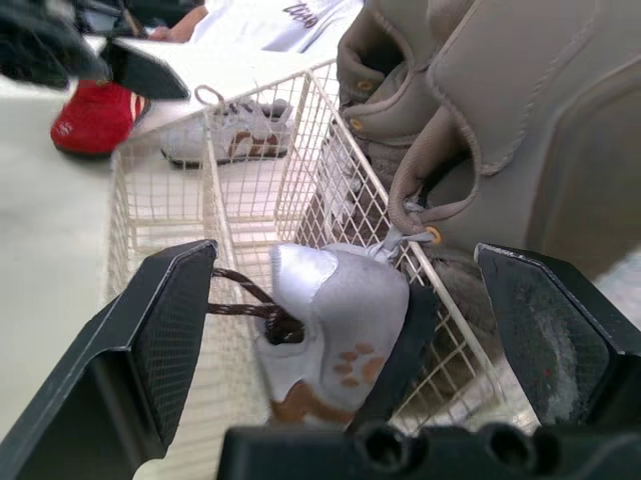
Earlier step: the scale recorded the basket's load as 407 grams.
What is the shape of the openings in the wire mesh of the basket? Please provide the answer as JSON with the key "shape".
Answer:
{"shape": "rectangular"}
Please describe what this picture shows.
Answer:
A black gripper is positioned over a cream wire basket holding a small grey-white shoe with a brown paw-print design, with other shoes nearby and part of a person in the background.
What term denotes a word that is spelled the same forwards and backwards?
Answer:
Such a word is called a palindrome.
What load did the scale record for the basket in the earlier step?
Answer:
The scale recorded a load of 407 grams.
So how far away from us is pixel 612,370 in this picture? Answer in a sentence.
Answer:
The distance between the lens and pixel 612,370 is 5.9 centimeters.
